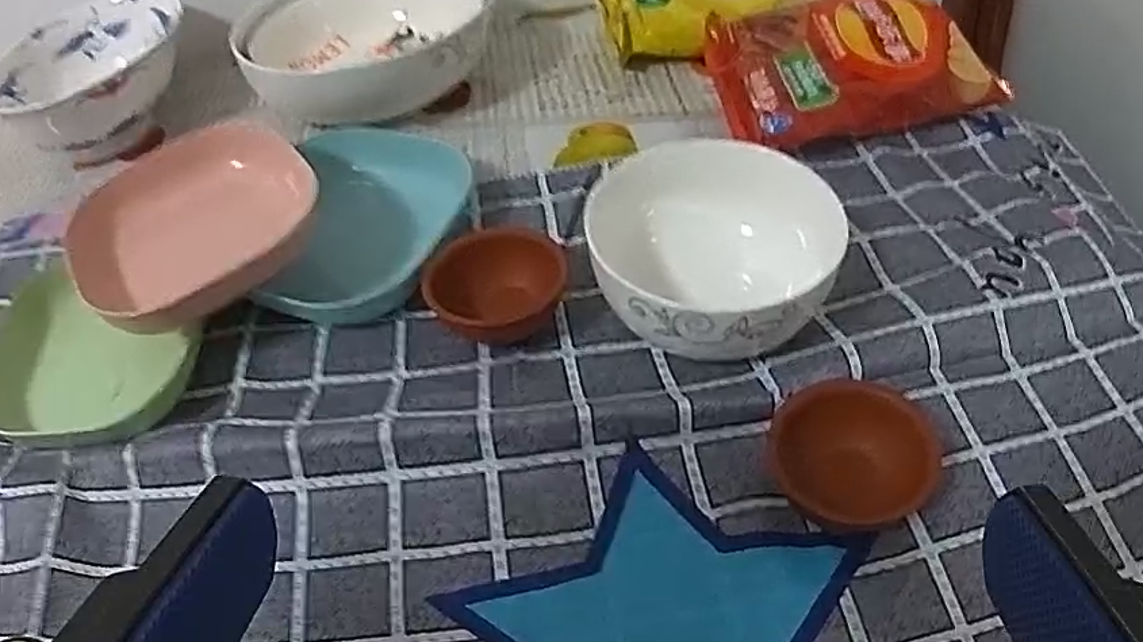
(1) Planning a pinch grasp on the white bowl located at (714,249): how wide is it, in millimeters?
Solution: Roughly 122 mm.
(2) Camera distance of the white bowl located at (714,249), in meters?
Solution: 0.427 m, roughly.
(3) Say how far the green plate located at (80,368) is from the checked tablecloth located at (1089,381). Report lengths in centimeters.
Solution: ~53.9 cm
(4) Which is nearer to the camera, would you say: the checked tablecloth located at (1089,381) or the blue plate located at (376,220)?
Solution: The nearer one is the checked tablecloth.
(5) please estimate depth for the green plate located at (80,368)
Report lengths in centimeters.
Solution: Depth: 39.1 cm.
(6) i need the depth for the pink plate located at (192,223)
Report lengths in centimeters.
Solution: Looks like 43.2 cm.
